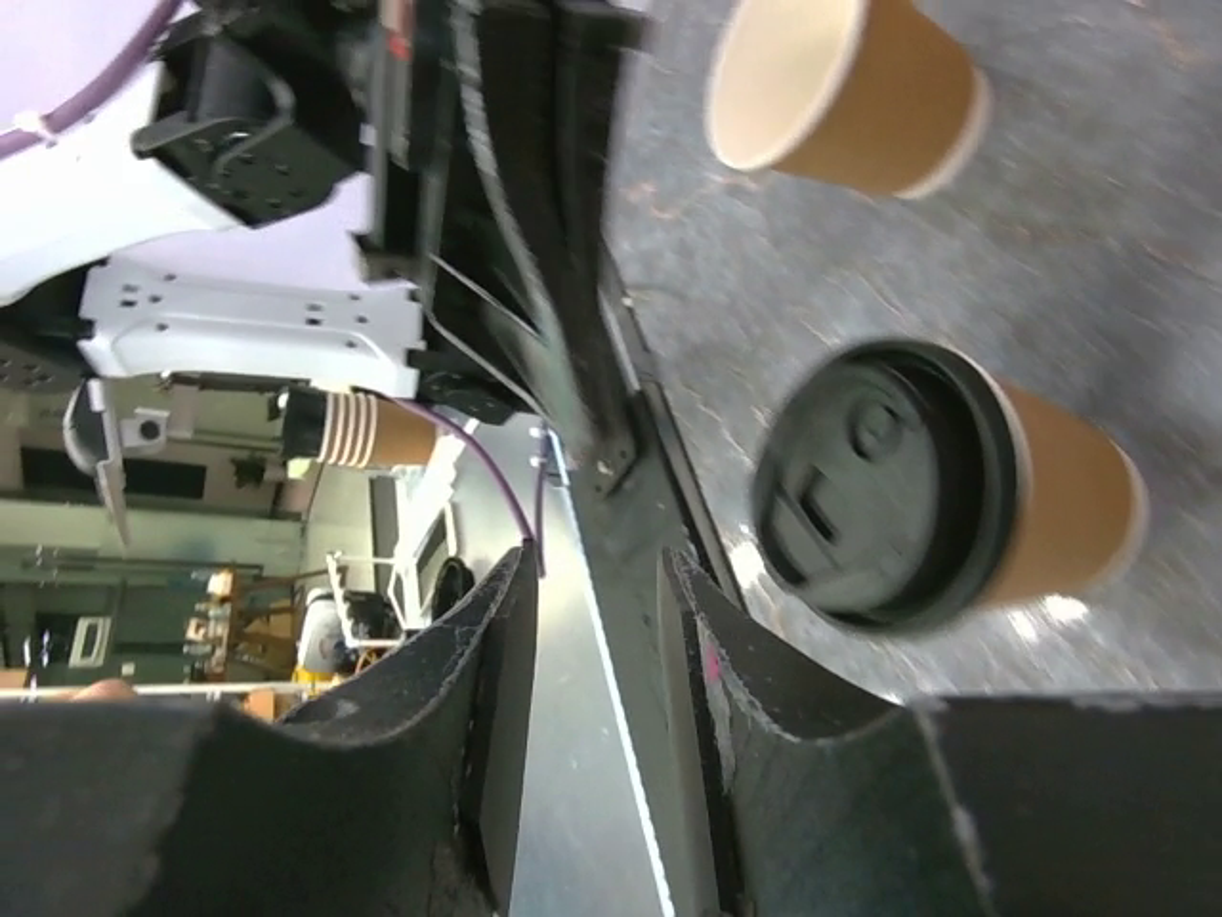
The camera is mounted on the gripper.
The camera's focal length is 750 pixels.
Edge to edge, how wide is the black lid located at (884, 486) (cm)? 7.9 cm, roughly.
